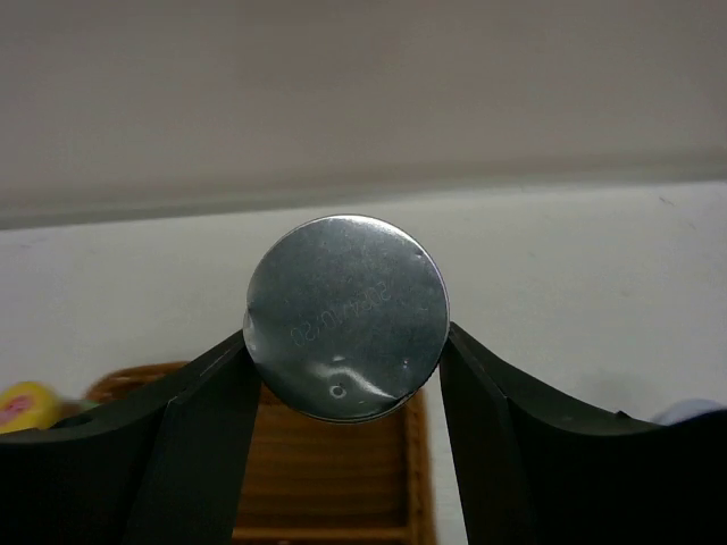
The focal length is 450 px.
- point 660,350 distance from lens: 40.5 centimeters
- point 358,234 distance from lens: 12.2 centimeters
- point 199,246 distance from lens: 53.4 centimeters
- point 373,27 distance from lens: 38.6 centimeters
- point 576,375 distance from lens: 40.1 centimeters
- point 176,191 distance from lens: 57.2 centimeters
